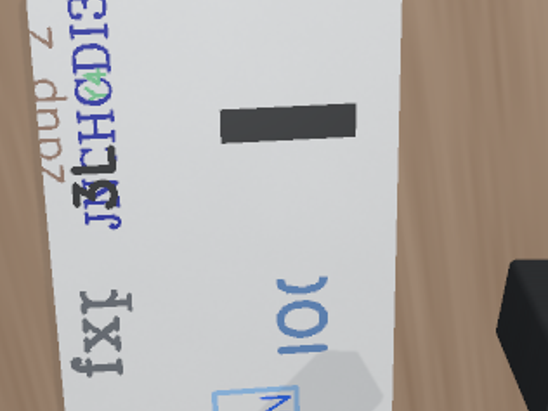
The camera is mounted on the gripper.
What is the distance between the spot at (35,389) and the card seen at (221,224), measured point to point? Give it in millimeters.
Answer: roughly 41mm
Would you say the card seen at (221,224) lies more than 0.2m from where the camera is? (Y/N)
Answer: N
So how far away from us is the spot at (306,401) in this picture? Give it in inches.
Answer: roughly 5.9in
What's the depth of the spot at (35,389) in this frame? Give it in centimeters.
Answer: roughly 14.4cm
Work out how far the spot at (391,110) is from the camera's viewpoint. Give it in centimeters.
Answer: roughly 13.4cm
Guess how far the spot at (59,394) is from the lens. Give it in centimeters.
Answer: roughly 14.5cm
